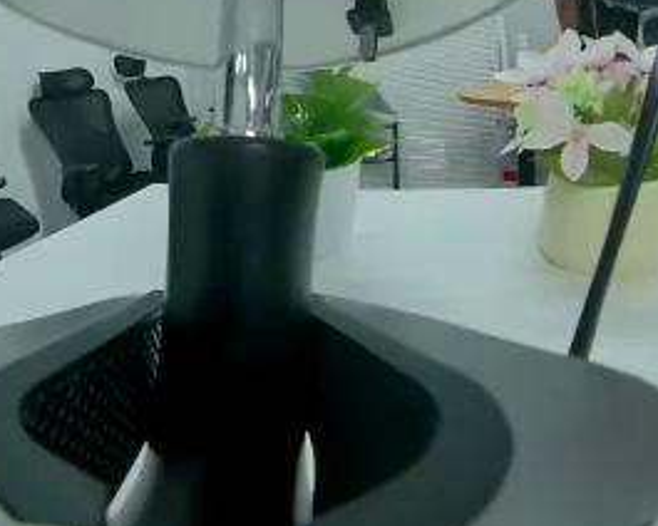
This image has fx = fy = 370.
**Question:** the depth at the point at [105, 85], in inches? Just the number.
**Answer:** 72.3

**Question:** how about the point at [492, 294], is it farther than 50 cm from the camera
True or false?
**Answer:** False.

